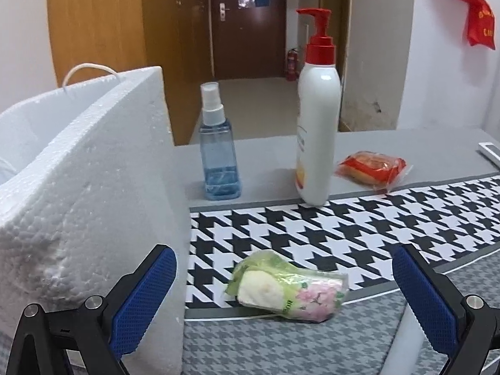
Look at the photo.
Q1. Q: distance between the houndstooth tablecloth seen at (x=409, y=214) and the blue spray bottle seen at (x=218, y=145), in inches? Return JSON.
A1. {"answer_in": 8.8}

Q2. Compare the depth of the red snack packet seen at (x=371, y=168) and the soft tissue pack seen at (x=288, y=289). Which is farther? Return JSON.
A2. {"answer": "red snack packet"}

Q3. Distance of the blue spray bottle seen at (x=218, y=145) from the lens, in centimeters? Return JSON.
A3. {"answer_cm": 26.3}

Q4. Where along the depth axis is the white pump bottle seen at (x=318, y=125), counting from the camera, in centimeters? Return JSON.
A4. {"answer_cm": 23.5}

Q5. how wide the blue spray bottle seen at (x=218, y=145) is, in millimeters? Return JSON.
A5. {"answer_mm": 35}

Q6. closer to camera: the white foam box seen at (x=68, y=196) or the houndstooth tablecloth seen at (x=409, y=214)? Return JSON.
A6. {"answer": "white foam box"}

